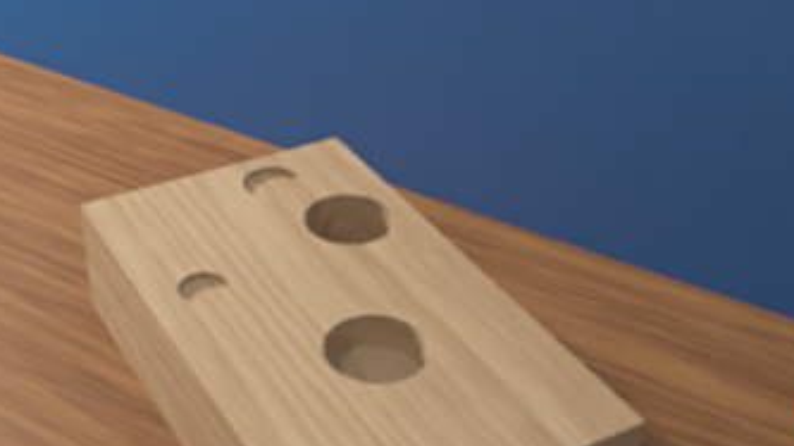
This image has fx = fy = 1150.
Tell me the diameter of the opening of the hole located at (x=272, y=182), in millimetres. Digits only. 26
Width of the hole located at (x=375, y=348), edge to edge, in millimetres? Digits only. 38
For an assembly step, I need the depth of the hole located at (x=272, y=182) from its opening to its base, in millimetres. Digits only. 3
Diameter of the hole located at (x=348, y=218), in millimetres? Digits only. 37
